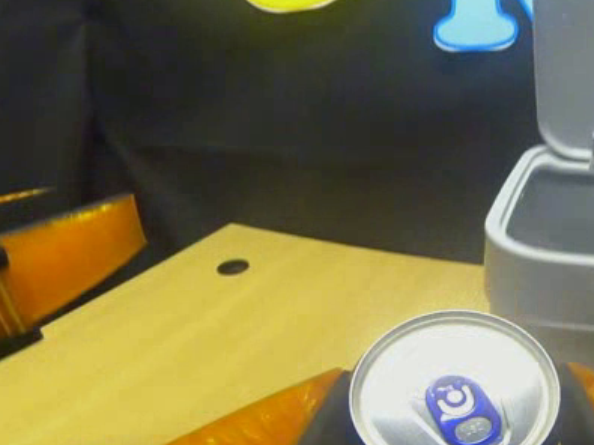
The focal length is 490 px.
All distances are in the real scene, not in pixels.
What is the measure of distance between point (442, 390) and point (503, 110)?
554mm

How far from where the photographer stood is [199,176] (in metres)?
0.913

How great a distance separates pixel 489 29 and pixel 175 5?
0.571m

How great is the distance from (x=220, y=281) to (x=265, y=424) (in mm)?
590

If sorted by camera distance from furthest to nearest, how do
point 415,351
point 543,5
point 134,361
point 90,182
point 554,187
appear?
1. point 90,182
2. point 134,361
3. point 554,187
4. point 543,5
5. point 415,351

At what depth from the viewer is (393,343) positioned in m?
0.139

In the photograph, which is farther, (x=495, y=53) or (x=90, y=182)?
(x=90, y=182)

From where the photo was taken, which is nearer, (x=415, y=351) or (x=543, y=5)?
(x=415, y=351)

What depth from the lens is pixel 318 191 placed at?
79.3 centimetres

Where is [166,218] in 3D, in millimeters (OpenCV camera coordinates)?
(-280, -3, 997)

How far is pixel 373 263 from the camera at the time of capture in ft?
2.280

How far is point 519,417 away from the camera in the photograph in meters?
0.115

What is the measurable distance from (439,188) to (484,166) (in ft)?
0.263

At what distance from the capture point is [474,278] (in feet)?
2.007

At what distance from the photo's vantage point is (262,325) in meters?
0.590

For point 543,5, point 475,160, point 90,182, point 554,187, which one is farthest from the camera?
point 90,182

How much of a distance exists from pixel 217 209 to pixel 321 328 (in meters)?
0.433

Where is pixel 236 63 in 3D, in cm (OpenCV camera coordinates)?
(-11.4, -29.2, 76.8)

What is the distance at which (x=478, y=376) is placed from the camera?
4.93 inches

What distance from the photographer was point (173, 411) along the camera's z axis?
1.529 feet

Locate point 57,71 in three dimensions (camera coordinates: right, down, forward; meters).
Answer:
(-0.561, -0.339, 0.930)

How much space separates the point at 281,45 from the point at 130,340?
1.742 feet
